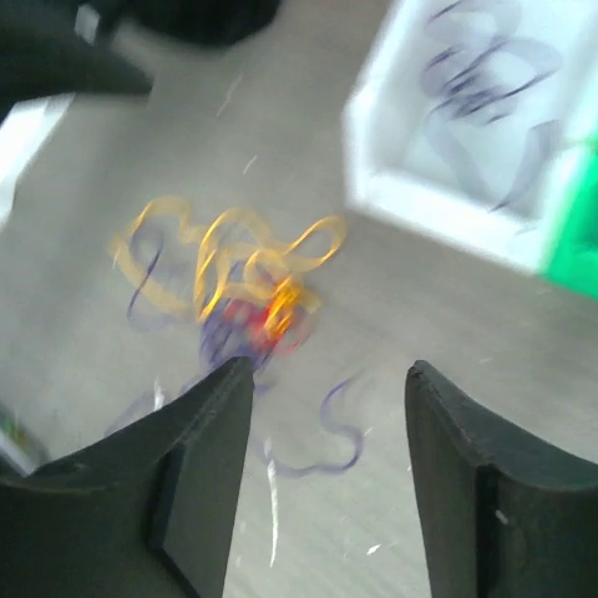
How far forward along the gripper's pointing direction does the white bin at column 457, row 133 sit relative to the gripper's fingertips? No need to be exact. approx. 22 centimeters
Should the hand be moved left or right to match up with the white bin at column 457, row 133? right
